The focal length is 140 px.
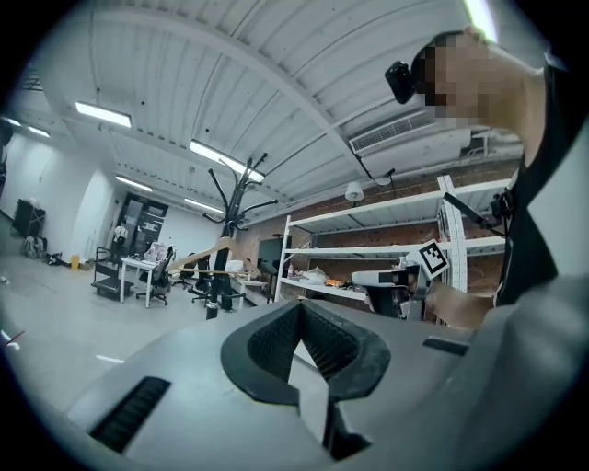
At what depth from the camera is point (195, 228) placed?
15.096 feet

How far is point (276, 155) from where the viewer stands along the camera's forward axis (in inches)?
81.94

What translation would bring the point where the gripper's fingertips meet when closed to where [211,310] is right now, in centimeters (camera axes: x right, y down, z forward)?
(-37.4, 28.0, 39.4)

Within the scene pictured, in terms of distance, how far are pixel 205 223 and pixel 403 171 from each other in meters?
6.015

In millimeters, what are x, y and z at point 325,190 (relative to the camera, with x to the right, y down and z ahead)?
(602, -878, 2734)

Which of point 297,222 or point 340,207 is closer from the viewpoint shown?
point 297,222

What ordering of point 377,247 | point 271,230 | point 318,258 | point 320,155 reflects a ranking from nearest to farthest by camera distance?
point 377,247 → point 320,155 → point 318,258 → point 271,230

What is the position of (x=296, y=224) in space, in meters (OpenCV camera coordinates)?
(0.015, -0.134, 2.072)

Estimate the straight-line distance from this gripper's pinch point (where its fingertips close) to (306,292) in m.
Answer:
2.058

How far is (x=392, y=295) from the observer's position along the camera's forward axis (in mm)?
246

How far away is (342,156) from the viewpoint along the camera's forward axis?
1.919 meters

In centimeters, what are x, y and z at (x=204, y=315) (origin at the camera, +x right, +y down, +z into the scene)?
(-173.9, 155.8, 215.8)

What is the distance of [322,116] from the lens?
1.185 metres

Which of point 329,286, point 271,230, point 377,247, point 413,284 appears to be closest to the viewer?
point 413,284

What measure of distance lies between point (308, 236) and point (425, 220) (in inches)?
73.56

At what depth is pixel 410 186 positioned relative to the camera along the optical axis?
151.3 centimetres

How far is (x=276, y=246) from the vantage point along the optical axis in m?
2.629

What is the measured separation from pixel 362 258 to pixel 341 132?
169.6cm

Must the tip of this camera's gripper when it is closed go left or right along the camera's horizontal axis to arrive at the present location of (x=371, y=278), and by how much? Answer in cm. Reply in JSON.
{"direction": "right", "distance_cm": 13.7}

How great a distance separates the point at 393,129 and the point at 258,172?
1867mm

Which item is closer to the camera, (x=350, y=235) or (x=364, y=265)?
(x=364, y=265)

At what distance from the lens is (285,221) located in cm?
341.4

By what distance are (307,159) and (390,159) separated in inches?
48.99

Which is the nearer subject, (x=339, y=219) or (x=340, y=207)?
(x=339, y=219)

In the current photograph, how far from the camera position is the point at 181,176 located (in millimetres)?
2839

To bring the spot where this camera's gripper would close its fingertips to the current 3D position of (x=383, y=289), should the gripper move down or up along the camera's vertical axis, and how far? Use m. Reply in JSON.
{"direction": "down", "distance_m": 0.064}

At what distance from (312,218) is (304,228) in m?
0.494
